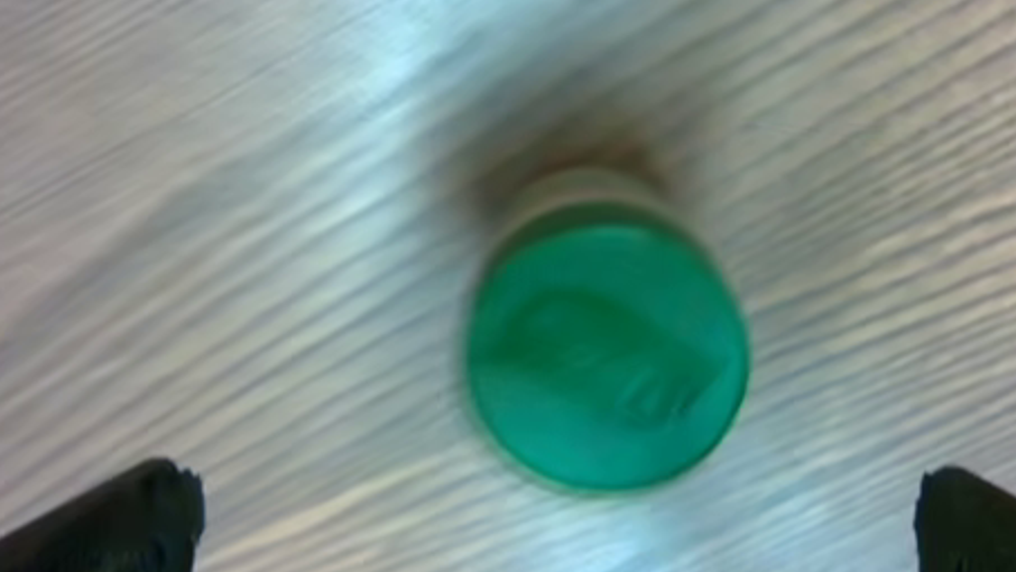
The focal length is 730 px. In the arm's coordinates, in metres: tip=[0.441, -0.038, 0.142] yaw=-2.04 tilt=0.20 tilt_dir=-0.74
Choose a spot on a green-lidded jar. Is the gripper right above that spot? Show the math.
Green-lidded jar: at (606, 348)
Going straight down, the gripper lands at: (556, 323)
Offset right in the picture ≈ 0.011 m
Offset up in the picture ≈ -0.006 m
Picture right, in the arm's axes = (cos(yaw), sin(yaw)) = (cos(-2.04), sin(-2.04)) = (-0.452, -0.892)
Picture up, in the arm's axes = (-sin(yaw), cos(yaw)) = (0.892, -0.452)
Move = offset right * picture right + offset up * picture up = 0.011 * (-0.452, -0.892) + (-0.006) * (0.892, -0.452) = (-0.010, -0.007) m
Target = tip + move = (0.441, -0.038) + (-0.010, -0.007) = (0.431, -0.045) m
Distance to move = sqrt((-0.010)^2 + (-0.007)^2) = 0.012 m
Lined up (within 0.02 m)? 0.012 < 0.02, so yes
